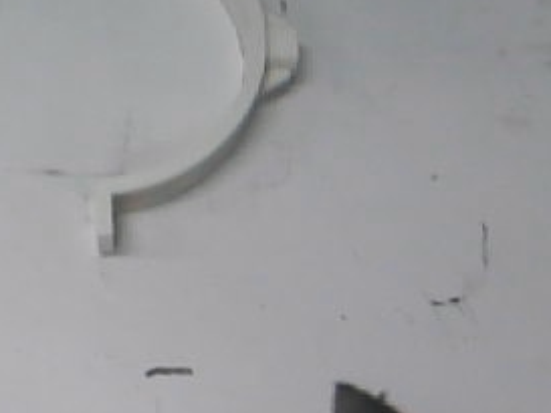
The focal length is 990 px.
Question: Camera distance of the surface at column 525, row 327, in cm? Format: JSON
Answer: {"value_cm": 35.4}

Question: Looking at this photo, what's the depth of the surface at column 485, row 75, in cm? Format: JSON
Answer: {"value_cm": 38.7}

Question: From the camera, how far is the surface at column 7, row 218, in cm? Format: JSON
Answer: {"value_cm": 33.8}

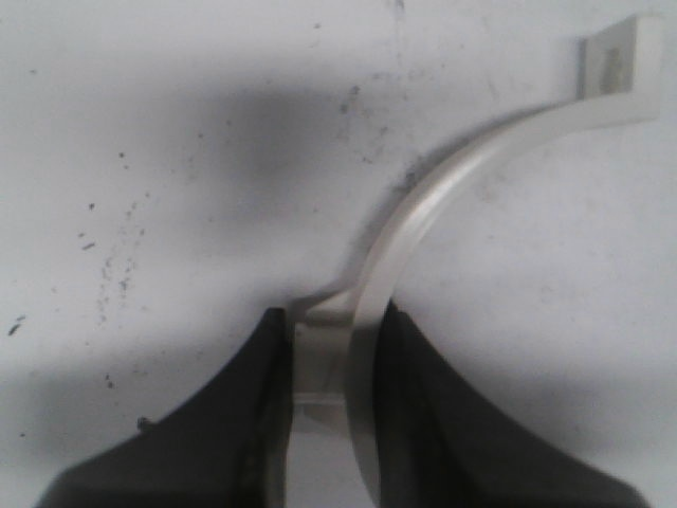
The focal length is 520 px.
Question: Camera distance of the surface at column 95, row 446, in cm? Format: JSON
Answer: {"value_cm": 12.4}

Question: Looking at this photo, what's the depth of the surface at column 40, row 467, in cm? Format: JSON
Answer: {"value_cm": 12.3}

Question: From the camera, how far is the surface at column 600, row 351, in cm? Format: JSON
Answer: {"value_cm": 13.6}

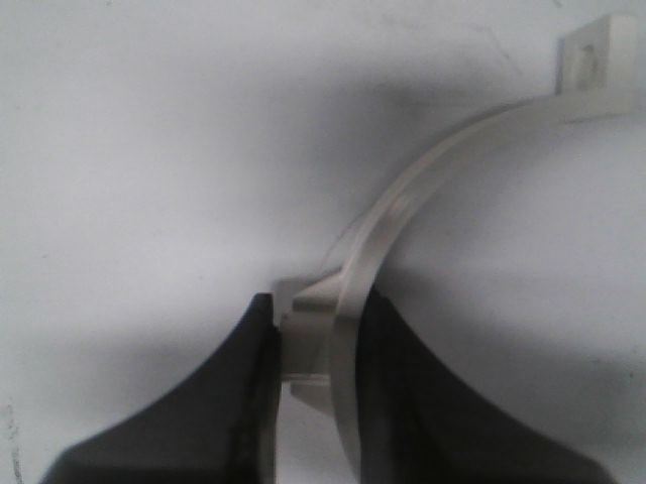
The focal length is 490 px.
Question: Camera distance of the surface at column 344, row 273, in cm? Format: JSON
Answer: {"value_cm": 12.3}

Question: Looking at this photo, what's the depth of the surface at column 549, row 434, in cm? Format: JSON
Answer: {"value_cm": 13.5}

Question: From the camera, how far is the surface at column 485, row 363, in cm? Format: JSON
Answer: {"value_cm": 13.3}

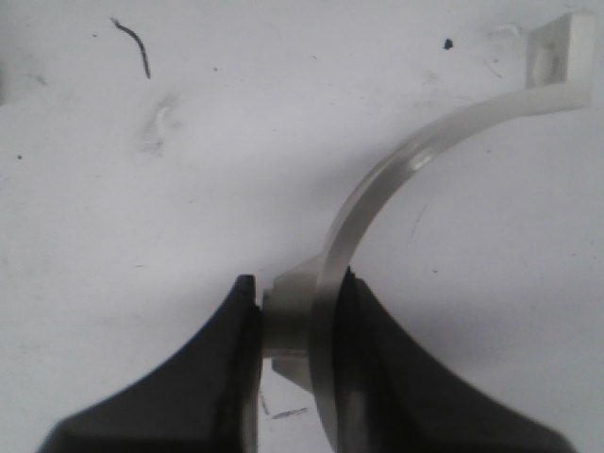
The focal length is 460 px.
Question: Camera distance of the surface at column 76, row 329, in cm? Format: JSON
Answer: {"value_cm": 22.0}

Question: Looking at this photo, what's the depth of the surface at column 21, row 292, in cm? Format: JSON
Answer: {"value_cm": 22.0}

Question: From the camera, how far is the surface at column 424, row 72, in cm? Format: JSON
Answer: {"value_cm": 22.4}

